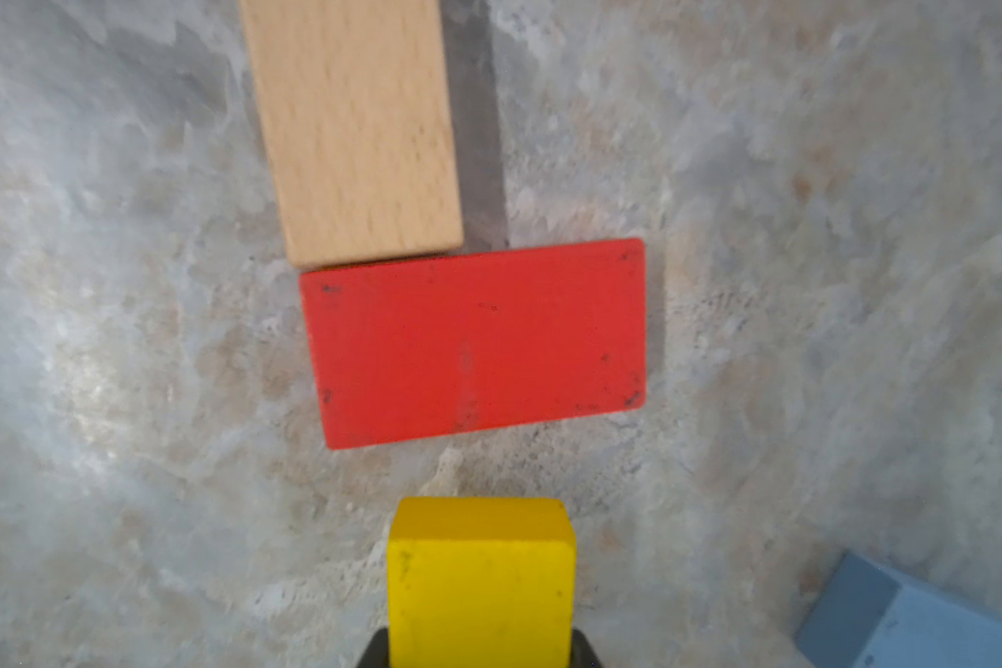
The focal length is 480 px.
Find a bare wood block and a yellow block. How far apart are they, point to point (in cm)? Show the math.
Bare wood block: pixel (339, 11), depth ≈ 7.3 cm
Yellow block: pixel (483, 556), depth ≈ 7.5 cm
Gap across the image ≈ 8.0 cm
Depth gap = 7.5 - 7.3 = 0.2 cm
Distance = sqrt(gap across the image^2 + depth gap^2) = sqrt(8.0^2 + 0.2^2) = 8.0 cm
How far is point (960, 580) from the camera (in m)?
0.139
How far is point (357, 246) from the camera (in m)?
0.080
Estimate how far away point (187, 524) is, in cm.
10.2
